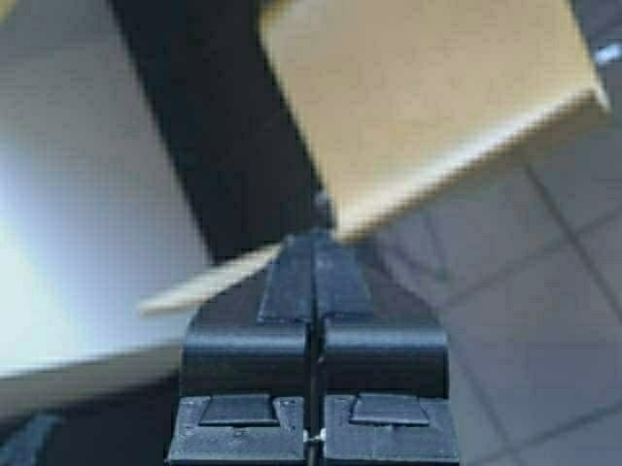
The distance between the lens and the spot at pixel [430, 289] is 119 cm.
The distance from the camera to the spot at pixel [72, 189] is 106 cm.
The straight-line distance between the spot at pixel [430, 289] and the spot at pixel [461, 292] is 6 cm.
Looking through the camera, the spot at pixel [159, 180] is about 126 cm away.
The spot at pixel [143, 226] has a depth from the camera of 116 cm.
